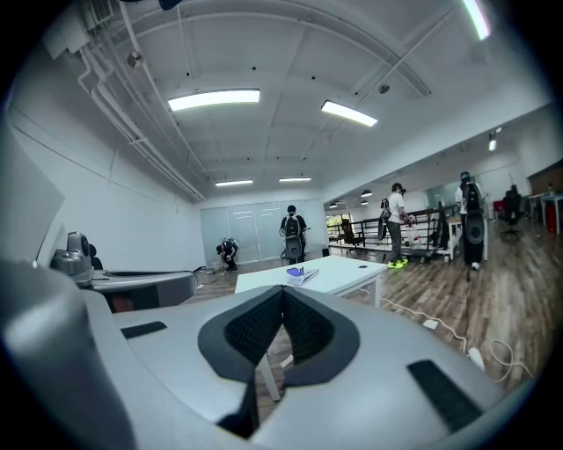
distance the pack seen at (299, 274) to the spot at (179, 184):
3.90 metres
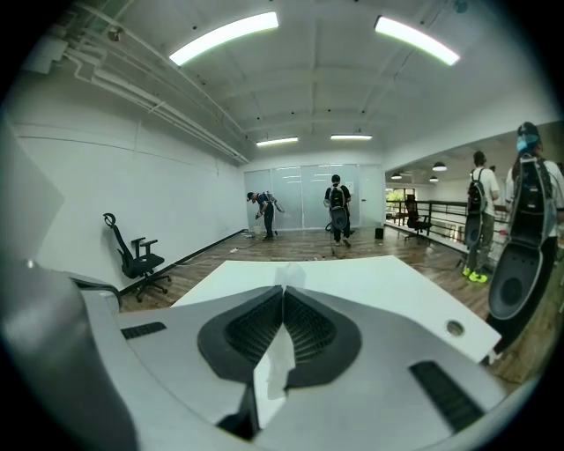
distance the spot at (269, 151) to the spot at (177, 148):
3.18 metres
